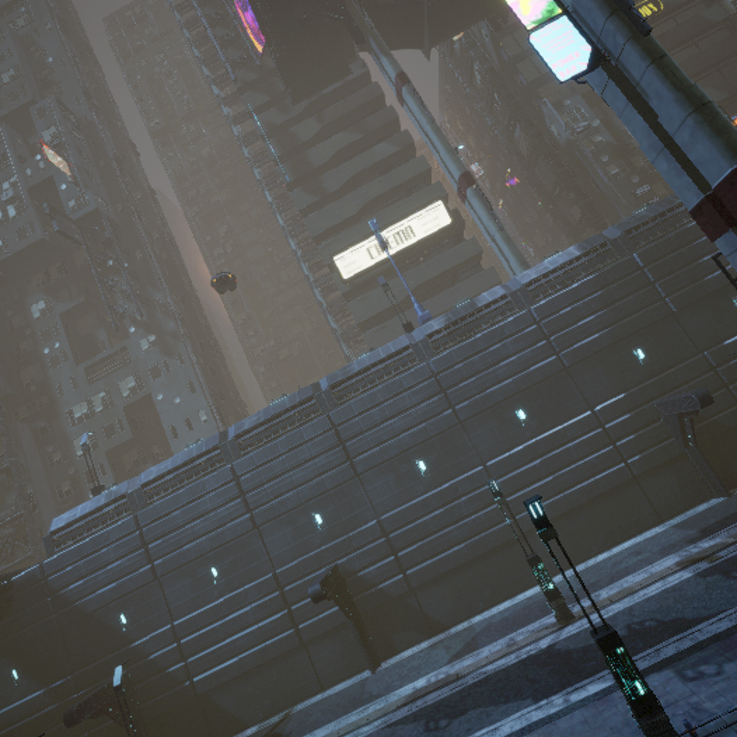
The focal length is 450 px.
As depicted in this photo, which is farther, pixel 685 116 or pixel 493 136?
pixel 493 136

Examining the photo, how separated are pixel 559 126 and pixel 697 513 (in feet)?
104

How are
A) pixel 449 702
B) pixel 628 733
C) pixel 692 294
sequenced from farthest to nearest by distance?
pixel 692 294, pixel 449 702, pixel 628 733

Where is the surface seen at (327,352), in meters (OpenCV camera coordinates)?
(-5.99, -2.34, 64.62)

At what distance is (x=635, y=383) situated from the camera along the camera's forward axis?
22.3 metres

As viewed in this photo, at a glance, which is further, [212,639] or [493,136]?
[493,136]

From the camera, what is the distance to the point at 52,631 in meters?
24.1

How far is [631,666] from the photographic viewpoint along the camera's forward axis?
9806mm

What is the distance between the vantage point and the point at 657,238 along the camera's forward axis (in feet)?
79.0

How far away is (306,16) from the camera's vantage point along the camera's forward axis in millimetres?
33695

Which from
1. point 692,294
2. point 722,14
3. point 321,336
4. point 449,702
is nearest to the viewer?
point 449,702

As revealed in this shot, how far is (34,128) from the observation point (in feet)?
163

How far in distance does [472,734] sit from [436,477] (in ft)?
36.4

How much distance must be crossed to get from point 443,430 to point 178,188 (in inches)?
2789

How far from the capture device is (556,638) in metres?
15.8

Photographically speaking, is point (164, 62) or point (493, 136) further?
point (164, 62)

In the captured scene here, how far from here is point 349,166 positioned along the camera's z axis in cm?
3989

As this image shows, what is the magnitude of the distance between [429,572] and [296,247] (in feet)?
115

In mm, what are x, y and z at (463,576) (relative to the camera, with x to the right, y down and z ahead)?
(4577, 10087, 21836)

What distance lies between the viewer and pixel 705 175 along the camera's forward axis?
11601mm

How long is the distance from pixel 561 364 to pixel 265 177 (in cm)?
3942

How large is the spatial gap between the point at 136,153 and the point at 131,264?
72.0 feet

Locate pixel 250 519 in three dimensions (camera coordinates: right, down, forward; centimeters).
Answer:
(-623, 791, 2366)
